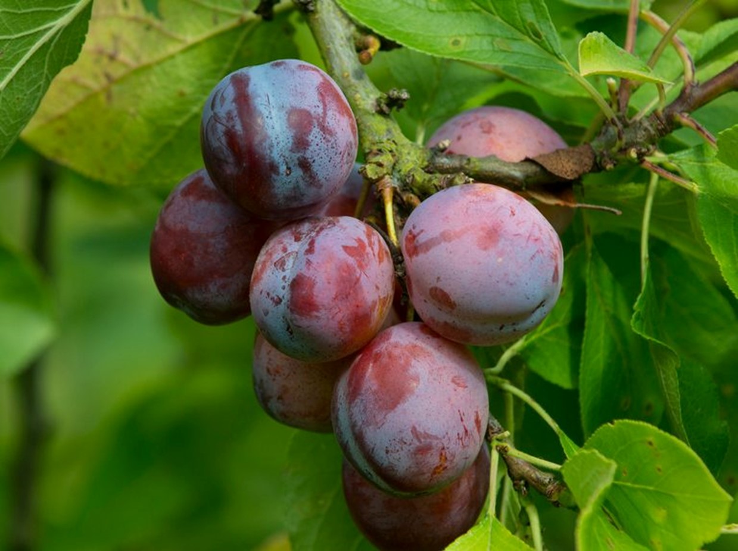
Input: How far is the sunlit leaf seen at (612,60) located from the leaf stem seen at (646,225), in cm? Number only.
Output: 6.2
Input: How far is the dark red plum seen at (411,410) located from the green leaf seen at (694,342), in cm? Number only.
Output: 12.1
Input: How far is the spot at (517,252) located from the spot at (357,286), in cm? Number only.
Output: 3.7
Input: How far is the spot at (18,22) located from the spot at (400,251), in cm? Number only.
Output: 11.9
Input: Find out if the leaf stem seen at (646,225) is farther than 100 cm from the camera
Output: No
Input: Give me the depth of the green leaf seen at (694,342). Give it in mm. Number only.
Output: 448
